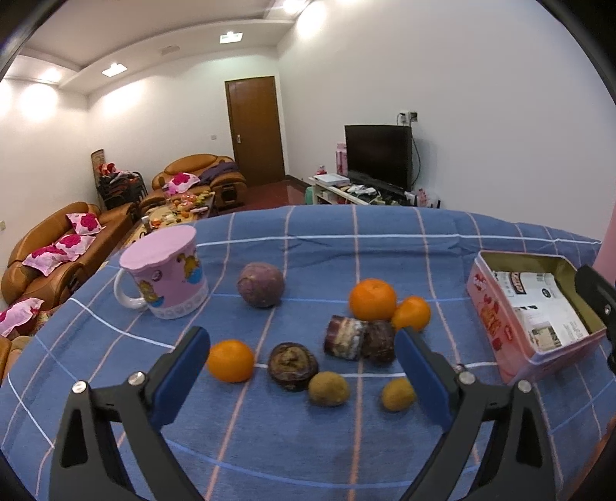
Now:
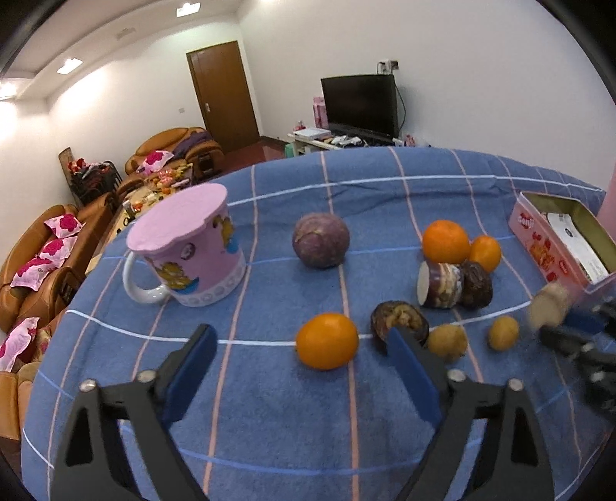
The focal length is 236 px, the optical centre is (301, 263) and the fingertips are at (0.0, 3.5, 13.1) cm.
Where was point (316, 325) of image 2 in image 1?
[222, 346]
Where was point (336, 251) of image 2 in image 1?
[266, 295]
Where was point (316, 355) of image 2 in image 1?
[218, 368]
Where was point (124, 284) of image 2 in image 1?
[114, 290]
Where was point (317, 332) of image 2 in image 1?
[223, 351]
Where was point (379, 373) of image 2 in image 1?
[263, 396]
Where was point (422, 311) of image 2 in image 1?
[322, 357]
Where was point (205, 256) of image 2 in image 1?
[169, 282]
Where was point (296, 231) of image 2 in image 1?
[240, 274]
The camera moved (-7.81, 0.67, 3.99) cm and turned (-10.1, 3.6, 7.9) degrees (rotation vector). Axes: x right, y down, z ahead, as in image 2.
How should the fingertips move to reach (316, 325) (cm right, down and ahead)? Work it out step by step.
Match in image 1: (222, 346)
Lens distortion: too large to triangulate
Estimated depth ≈ 14.2 cm
Right of the camera = (x − centre x) × depth / focal length = (316 − 301) × 14.2 / 236 = 0.9 cm
Down from the camera = (y − centre y) × depth / focal length = (325 − 263) × 14.2 / 236 = 3.7 cm
From the fingertips = (right, down, depth) − fingertips = (0.9, 3.7, 14.2) − (0.0, 3.5, 13.1) = (0.9, 0.2, 1.1) cm
Is that point where the fingertips would close? maybe
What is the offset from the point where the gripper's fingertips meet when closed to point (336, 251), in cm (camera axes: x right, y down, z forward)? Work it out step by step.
Match in image 1: (266, 295)
Lens distortion: small
Without the rotation = (266, 295) rotated by (10.1, -3.6, -7.9) degrees = (253, 259)
Parallax in x = 253 − 336 = -83 px
Pixels from centre = 253 − 301 = -48 px
Depth = (focal length × move right − pixels from centre × move ahead) / parallax = (236 × (-7.81) − (-48) × 3.99) / (-83) = (-1843.16 − (-191.52)) / (-83) = -1651.64 / (-83) = 19.9 cm
Right of the camera = (x − centre x) × depth / focal length = (336 − 301) × 19.9 / 236 = 3.0 cm
Down from the camera = (y − centre y) × depth / focal length = (251 − 263) × 19.9 / 236 = -1.0 cm
From the fingertips = (right, down, depth) − fingertips = (3.0, -1.0, 19.9) − (0.0, 3.5, 13.1) = (3.0, -4.5, 6.8) cm
Is that point where the fingertips would close? no
